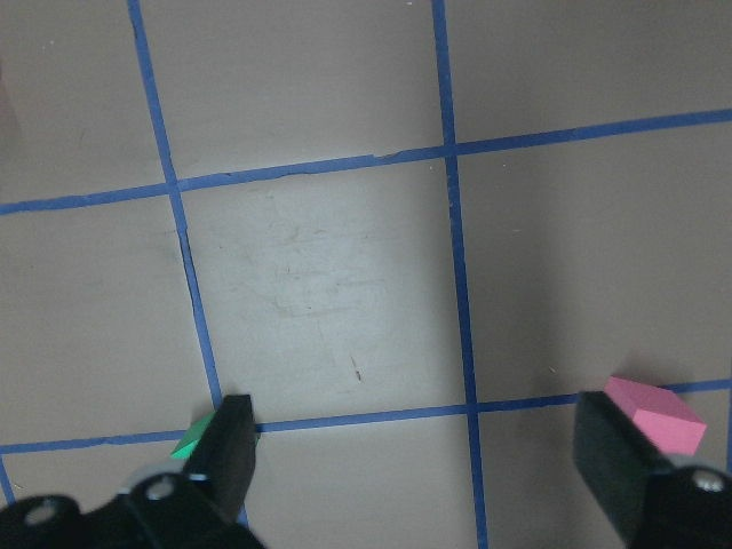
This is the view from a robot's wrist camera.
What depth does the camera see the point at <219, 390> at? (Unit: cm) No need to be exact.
around 51 cm
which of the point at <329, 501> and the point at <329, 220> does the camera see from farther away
the point at <329, 501>
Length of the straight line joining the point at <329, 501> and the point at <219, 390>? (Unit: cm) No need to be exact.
around 16 cm
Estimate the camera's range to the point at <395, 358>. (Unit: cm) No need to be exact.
around 49 cm
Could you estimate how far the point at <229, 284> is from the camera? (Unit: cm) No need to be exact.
around 48 cm
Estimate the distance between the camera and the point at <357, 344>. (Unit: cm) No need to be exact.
around 49 cm
